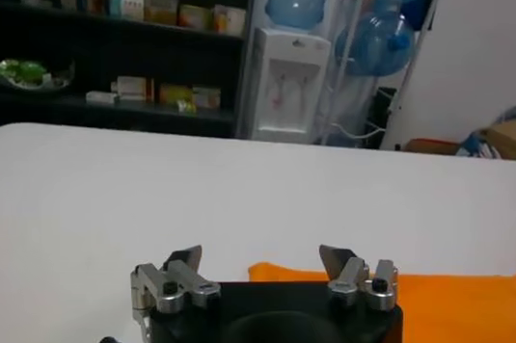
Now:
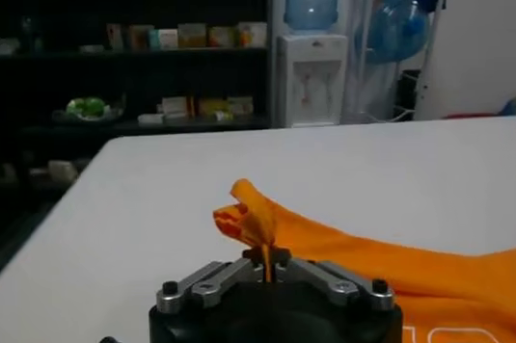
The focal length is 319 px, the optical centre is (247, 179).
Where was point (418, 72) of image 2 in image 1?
[393, 91]
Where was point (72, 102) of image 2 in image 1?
[3, 63]
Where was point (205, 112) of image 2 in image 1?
[166, 99]
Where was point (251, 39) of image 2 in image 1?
[226, 25]
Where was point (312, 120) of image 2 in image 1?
[281, 125]
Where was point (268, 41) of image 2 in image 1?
[245, 31]
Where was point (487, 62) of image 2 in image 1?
[458, 91]
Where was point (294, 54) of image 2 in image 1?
[272, 50]
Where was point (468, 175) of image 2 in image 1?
[486, 244]
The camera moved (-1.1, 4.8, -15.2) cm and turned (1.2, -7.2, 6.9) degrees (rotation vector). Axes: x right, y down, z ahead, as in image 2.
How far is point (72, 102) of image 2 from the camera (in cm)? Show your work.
Match in image 1: (3, 63)
Lens distortion: small
With the camera's turn undone = (3, 63) rotated by (-1.2, 7.2, -6.9) degrees = (52, 105)
Parallax in x = 52 − 72 = -20 px
Pixels from centre = 52 − 247 = -195 px
Depth = (focal length × move right − pixels from centre × move ahead) ÷ parallax = (319 × (-1.1) − (-195) × (-15.2)) ÷ (-20) = (-350.9 − 2964) ÷ (-20) = -3314.9 ÷ (-20) = 165.7 cm
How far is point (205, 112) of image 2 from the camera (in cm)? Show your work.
Match in image 1: (166, 99)
Lens distortion: small
With the camera's turn undone = (166, 99) rotated by (-1.2, 7.2, -6.9) degrees = (199, 116)
Parallax in x = 199 − 205 = -6 px, too small to triangulate
Estimated depth ≈ 183.2 cm
